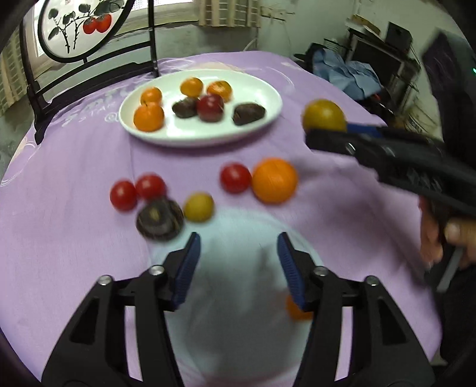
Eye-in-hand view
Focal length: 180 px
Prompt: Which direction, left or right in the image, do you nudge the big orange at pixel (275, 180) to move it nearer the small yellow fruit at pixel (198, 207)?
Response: left

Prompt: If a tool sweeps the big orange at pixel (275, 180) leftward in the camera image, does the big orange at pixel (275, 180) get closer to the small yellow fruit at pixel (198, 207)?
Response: yes

